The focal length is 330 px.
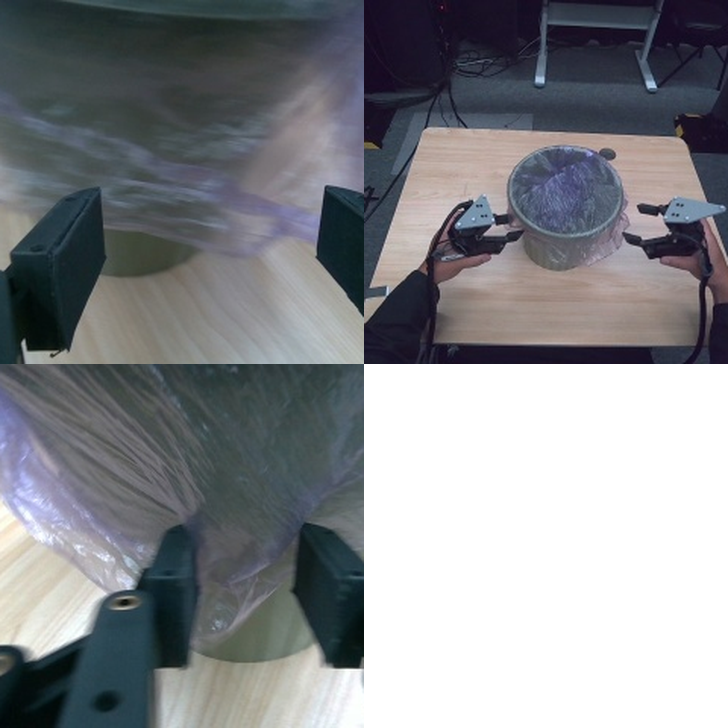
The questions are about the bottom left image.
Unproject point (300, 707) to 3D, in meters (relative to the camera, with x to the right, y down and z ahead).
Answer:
(0.068, 0.093, 0.181)

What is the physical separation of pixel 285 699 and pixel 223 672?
4.0 centimetres

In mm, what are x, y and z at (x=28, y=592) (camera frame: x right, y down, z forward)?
(-119, 36, 274)

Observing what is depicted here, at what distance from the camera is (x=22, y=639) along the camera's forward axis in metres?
0.245

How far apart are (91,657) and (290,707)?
0.536 feet

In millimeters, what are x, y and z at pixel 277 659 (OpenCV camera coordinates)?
(60, 71, 200)

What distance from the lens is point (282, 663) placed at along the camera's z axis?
200 mm

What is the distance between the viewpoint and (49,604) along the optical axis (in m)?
0.263

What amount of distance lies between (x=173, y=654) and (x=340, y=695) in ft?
0.487

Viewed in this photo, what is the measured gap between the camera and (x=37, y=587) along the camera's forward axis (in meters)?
0.276

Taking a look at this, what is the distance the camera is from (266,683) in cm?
19.3

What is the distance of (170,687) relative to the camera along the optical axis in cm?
20.3

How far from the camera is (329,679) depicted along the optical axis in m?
0.188

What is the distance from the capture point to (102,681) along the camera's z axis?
0.053 m

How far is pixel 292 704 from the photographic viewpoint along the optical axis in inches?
7.21

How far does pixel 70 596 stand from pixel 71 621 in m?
0.023
